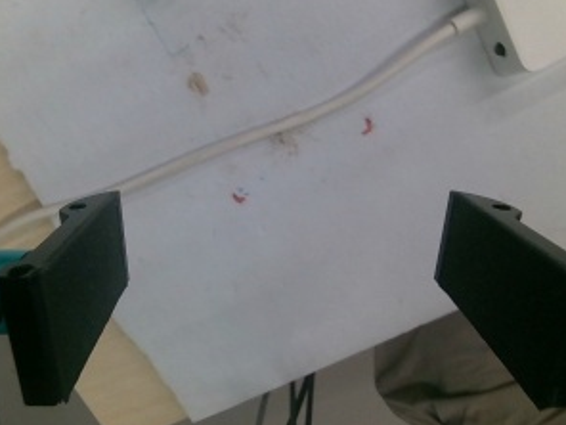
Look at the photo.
From the lens, the spot at (333, 133) is about 27 centimetres away.
Of the spot at (551, 259) and the spot at (314, 169), the camera is farther from the spot at (314, 169).
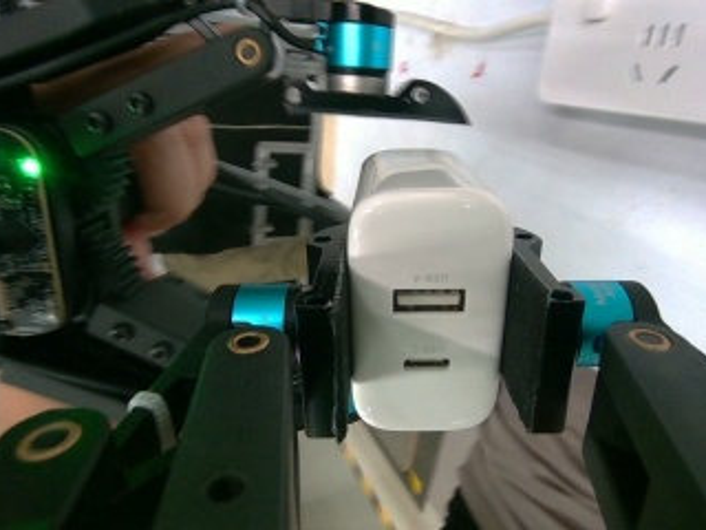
From the lens, the white charger at (433, 292) is about 9 centimetres away.
Of the spot at (367, 347) and the spot at (148, 58), the camera is farther from the spot at (148, 58).
